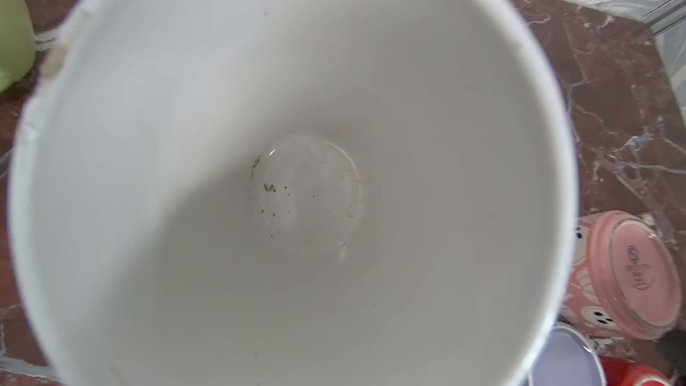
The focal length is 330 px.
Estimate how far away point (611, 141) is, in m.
0.465
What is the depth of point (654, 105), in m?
0.523
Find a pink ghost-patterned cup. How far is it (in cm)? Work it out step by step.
Location: (622, 299)
Endpoints: (615, 335), (637, 217)
Span in pixels = √((637 - 615)² + (335 - 217)²) = 120 px
Physical span ≈ 8.3 cm
Distance from the camera = focal length · physical span / span in pixels = 330 · 8.3 / 120 = 22.8 cm
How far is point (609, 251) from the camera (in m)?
0.230
